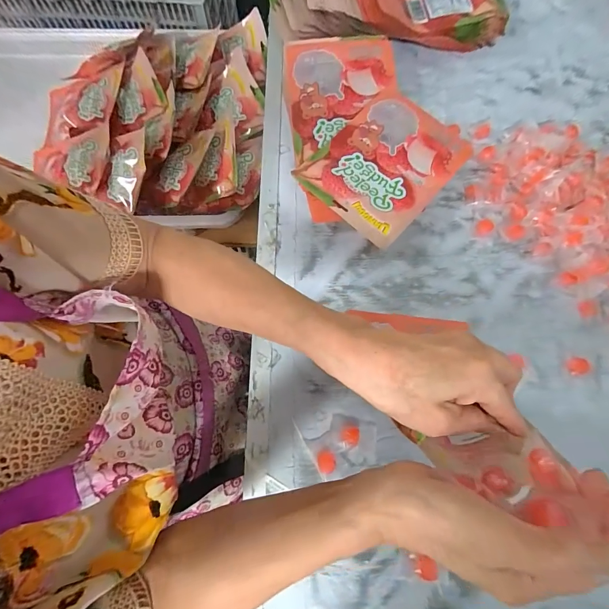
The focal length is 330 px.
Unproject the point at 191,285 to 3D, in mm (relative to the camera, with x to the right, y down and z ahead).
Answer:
(-96, -16, 280)

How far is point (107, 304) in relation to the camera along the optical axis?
259 mm

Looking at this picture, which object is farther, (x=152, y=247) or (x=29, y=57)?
(x=29, y=57)

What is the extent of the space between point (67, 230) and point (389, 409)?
239 mm

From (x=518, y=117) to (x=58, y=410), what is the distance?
68.3 cm

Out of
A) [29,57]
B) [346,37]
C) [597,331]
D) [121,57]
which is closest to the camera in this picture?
[597,331]

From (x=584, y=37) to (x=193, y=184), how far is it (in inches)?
29.02

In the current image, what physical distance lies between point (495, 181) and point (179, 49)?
70.6 centimetres

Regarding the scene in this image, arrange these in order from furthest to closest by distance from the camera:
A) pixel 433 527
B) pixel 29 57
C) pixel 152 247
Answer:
pixel 29 57 > pixel 152 247 > pixel 433 527

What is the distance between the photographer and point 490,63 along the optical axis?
55.3 centimetres

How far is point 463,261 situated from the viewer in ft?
1.449

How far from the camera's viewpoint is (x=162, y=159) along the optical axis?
0.558m

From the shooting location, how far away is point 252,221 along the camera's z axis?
0.552m

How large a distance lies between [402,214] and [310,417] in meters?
0.276

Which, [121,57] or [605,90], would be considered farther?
[121,57]

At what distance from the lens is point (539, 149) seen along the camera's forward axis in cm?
47.0

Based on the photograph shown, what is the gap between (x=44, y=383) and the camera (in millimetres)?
210

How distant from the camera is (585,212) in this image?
1.433 feet

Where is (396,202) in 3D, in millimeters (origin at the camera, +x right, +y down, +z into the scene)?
(121, -133, 433)

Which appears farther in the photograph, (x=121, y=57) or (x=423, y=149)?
(x=121, y=57)

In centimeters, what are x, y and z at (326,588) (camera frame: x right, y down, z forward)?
(2.1, 28.0, 32.4)

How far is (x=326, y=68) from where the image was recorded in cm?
47.9

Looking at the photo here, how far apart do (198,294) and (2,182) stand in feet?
0.452
